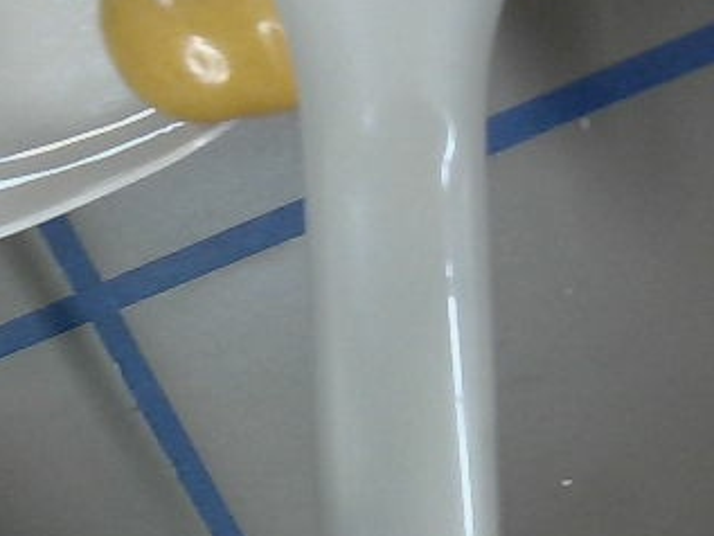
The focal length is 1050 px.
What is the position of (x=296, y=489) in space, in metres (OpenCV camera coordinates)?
(-0.019, 0.071, 0.332)

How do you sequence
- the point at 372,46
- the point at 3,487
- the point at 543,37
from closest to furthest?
the point at 372,46 → the point at 543,37 → the point at 3,487

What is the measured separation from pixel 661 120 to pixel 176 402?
164 millimetres

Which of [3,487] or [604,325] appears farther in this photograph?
[3,487]

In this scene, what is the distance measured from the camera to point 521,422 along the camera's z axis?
317 mm

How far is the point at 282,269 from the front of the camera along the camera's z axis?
0.30 m

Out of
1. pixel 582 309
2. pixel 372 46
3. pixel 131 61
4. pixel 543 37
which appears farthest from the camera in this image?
pixel 582 309

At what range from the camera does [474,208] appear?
0.13 metres

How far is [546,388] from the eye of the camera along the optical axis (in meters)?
0.31

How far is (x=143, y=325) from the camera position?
0.32 meters

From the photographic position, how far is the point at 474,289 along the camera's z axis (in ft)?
0.42

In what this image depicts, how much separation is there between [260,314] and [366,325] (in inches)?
7.30

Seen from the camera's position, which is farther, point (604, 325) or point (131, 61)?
point (604, 325)

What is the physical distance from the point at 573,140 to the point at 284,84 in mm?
90

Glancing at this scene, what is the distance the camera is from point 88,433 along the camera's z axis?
12.99 inches

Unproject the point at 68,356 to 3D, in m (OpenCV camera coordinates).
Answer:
(-0.089, 0.028, 0.320)

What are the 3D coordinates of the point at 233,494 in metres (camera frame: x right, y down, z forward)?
(-0.040, 0.073, 0.334)

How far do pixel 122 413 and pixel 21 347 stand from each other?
3.7cm

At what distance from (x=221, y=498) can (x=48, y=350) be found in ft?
0.24

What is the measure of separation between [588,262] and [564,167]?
2.9cm

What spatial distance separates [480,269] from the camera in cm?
12.9

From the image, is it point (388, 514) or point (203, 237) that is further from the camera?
point (203, 237)

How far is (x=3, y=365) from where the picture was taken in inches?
12.73
